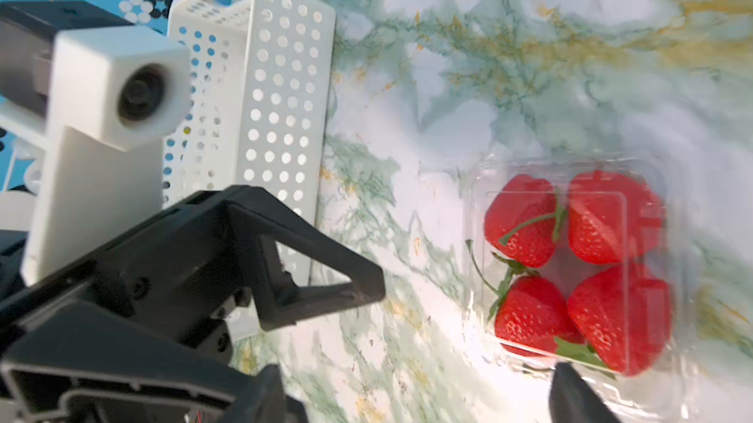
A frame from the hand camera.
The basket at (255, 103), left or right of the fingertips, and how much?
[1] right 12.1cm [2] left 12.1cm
[2] left 12.1cm

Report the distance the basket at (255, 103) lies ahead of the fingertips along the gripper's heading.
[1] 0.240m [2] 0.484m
[1] 0.240m

